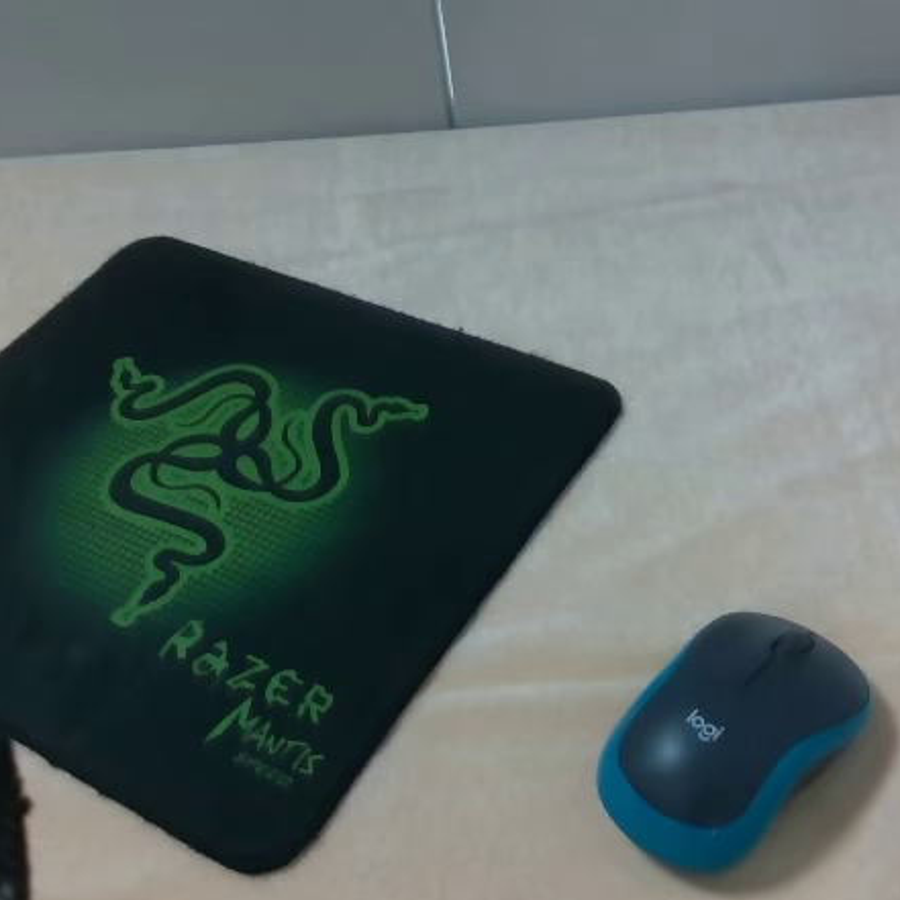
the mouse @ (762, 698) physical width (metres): 0.054
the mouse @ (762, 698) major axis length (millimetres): 89
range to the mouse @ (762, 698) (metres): 0.374
